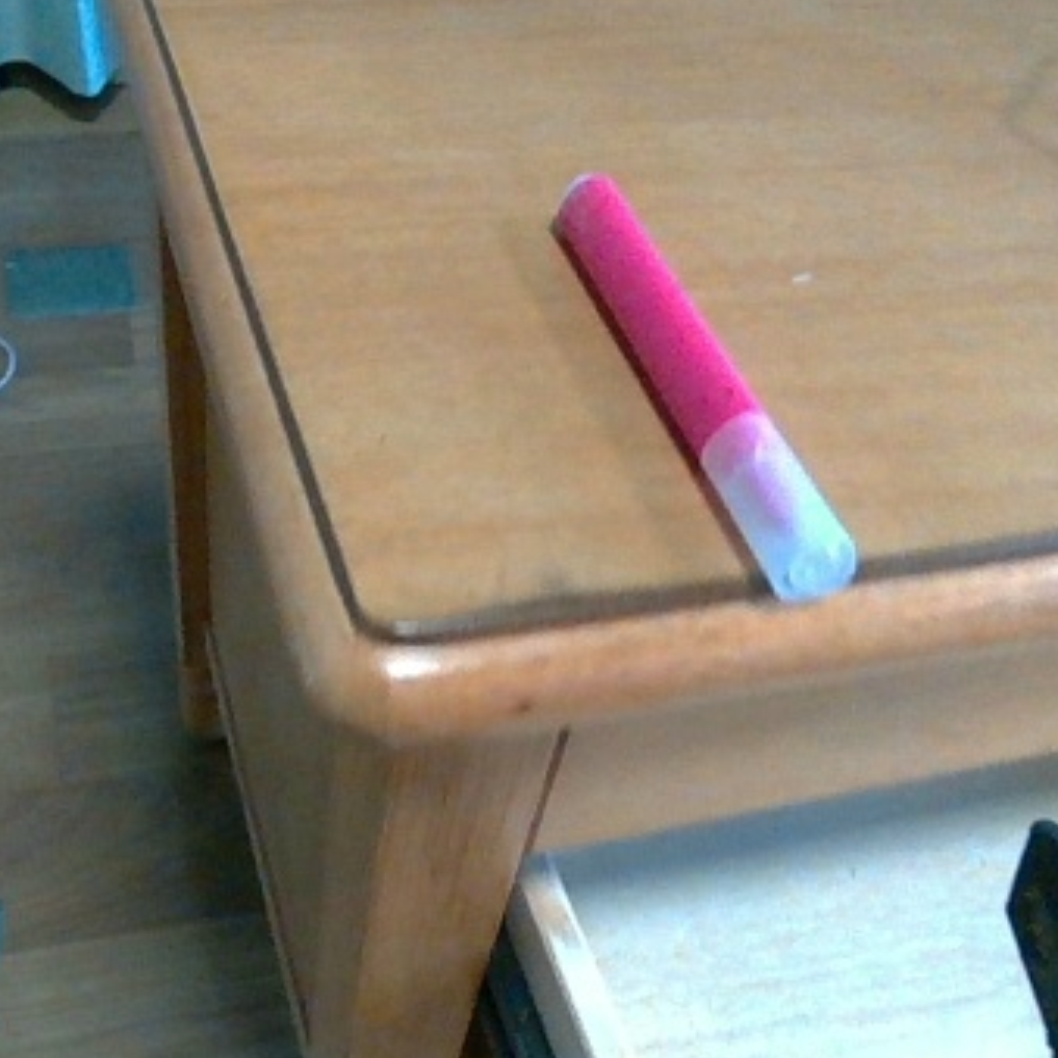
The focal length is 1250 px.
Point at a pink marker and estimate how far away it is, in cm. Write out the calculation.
Location: (788, 525)
Opposite edges: (667, 410), (736, 367)
Span in pixels = sqrt((736 - 667)**2 + (410 - 367)**2) = 81 px
Real span ~ 1.6 cm
Depth = focal length * real span / span in pixels = 1250 * 1.6 / 81 = 24.7 cm
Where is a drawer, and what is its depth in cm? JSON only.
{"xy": [788, 1012], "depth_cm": 39.2}
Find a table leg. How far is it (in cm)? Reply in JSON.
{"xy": [435, 822], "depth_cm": 27.1}
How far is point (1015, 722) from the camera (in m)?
0.309
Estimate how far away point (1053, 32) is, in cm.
44.5
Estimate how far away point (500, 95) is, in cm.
37.4
